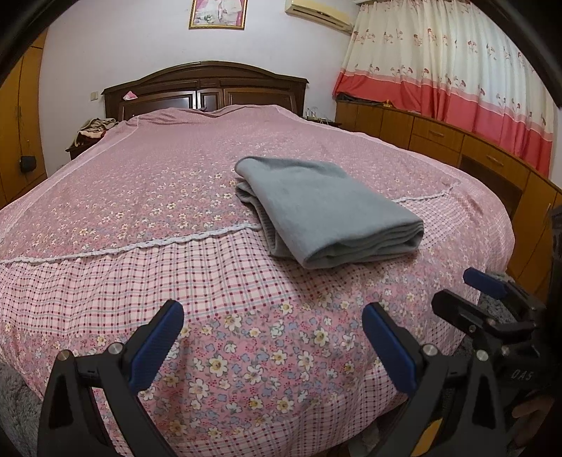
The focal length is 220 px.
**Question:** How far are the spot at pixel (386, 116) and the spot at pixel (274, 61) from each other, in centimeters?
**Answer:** Estimated: 145.5 centimeters.

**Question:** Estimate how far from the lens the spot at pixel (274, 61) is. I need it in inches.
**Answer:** 81.5 inches or so.

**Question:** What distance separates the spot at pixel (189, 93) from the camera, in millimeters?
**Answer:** About 1856 millimeters.

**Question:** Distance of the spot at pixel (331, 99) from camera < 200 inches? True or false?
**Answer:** true

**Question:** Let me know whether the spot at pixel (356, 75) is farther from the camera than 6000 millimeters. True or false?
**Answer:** false

